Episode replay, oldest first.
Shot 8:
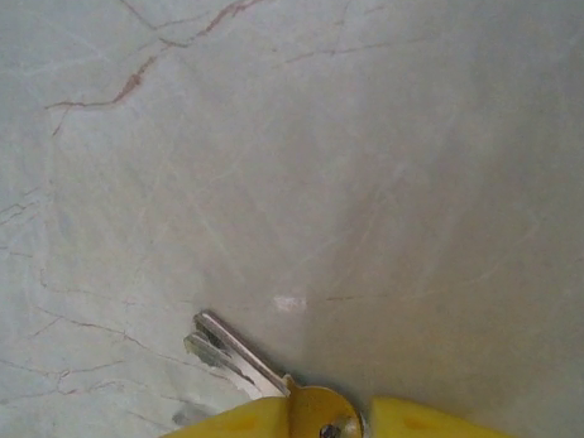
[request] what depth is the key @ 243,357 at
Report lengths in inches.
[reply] 3.9 inches
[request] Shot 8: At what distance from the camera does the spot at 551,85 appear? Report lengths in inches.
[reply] 2.3 inches
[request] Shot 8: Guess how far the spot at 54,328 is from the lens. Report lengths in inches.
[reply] 4.9 inches
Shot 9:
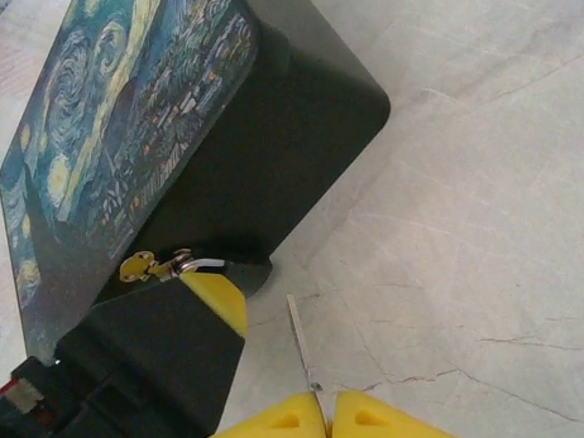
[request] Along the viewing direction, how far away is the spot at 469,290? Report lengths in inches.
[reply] 7.8 inches
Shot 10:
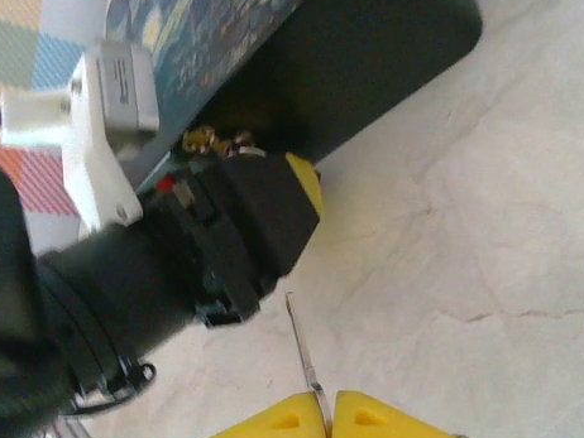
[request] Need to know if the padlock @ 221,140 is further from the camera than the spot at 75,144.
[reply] yes
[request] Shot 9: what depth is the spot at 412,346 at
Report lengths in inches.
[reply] 8.4 inches
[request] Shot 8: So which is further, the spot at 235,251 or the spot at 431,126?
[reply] the spot at 235,251
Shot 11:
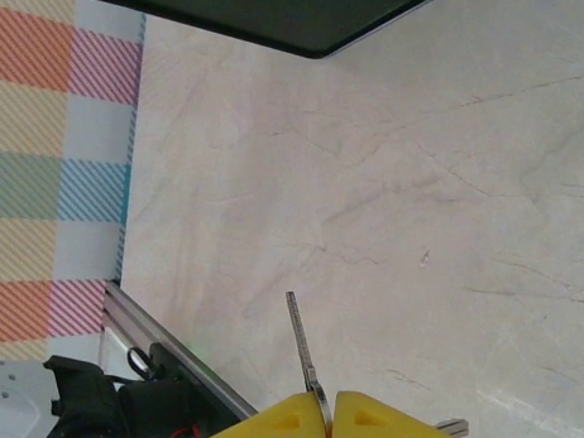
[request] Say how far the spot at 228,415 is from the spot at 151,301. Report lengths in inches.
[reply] 8.8 inches
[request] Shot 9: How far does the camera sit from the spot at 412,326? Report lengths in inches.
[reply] 8.5 inches
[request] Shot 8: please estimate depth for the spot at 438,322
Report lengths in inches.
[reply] 3.0 inches
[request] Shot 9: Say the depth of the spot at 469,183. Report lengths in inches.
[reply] 8.0 inches
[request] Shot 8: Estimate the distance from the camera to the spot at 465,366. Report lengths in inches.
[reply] 3.0 inches
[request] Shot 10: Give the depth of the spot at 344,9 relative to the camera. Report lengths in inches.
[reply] 7.2 inches
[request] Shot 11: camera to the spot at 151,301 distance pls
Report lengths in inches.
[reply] 24.3 inches
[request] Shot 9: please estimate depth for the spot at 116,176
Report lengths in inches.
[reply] 9.5 inches
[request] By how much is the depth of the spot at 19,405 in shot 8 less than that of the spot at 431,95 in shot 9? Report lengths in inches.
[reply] 2.9 inches
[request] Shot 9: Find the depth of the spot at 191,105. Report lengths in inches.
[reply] 7.9 inches
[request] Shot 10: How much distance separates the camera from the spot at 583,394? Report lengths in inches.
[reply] 6.5 inches
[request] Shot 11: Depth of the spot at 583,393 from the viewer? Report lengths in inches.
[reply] 8.1 inches
